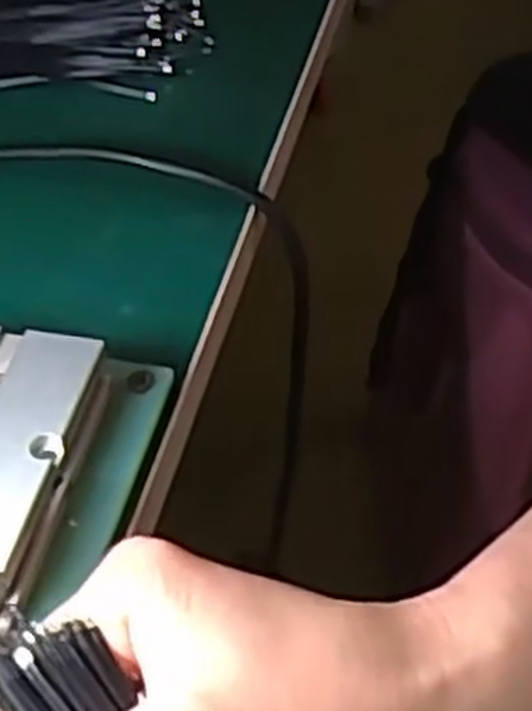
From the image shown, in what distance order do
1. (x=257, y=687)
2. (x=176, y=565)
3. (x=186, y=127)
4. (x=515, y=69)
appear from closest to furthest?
(x=257, y=687) → (x=176, y=565) → (x=186, y=127) → (x=515, y=69)

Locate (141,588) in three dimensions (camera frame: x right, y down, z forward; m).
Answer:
(-0.027, 0.051, 0.229)

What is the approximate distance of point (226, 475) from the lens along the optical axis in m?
0.70

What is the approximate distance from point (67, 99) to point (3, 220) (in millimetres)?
75

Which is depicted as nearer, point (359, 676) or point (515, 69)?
point (359, 676)

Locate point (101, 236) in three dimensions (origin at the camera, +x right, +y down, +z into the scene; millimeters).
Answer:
(-57, -41, 355)

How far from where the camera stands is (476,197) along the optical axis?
77.6 cm

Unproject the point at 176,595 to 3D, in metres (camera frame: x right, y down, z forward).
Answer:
(-0.019, 0.052, 0.226)

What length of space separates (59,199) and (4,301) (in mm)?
48

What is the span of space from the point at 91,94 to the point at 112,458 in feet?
0.62

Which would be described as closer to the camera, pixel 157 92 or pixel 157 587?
pixel 157 587

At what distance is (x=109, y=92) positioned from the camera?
16.41 inches

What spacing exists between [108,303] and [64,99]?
0.12 m

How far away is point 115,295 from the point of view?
340 millimetres

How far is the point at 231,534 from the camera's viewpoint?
2.247 ft

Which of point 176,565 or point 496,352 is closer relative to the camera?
point 176,565

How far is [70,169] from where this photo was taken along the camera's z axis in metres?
0.37

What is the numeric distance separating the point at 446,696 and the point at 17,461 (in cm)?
11.5

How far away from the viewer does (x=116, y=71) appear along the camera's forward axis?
1.391 feet

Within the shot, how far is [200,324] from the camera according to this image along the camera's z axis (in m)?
0.33

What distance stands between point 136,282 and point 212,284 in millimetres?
25

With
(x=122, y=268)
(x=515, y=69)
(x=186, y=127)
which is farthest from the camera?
(x=515, y=69)

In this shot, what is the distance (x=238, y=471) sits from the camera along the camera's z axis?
69.7 cm
